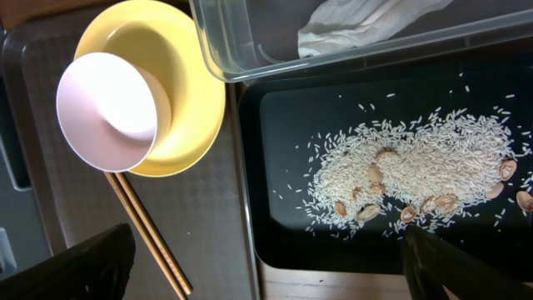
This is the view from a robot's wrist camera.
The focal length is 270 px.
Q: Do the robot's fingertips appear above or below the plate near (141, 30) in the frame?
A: below
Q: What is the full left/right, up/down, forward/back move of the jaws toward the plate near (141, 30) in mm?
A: left 136 millimeters, up 67 millimeters, forward 249 millimeters
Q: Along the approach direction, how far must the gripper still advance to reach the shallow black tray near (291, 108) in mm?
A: 198 millimeters
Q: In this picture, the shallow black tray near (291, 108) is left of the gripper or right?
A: right
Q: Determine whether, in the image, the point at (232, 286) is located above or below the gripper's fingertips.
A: below
